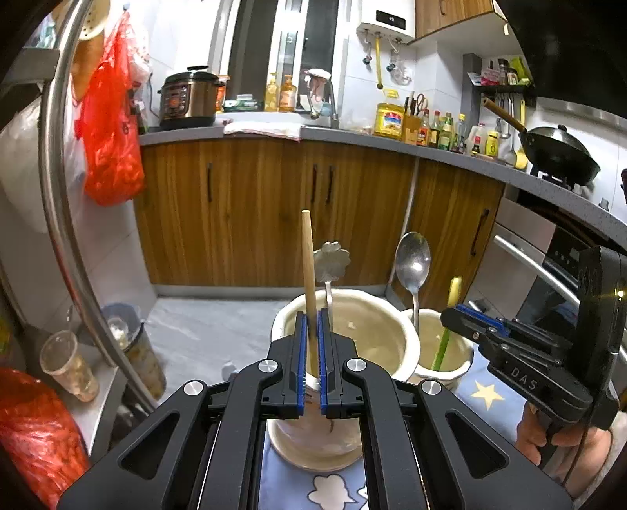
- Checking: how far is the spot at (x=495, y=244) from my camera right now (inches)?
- 21.3 inches
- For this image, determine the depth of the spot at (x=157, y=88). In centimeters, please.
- 74.3 centimeters
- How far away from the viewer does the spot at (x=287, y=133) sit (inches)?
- 30.1 inches
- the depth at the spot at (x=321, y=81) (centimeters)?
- 97.4 centimeters
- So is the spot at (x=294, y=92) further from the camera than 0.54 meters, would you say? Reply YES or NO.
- YES
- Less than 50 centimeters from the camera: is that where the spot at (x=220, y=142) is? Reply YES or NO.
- NO
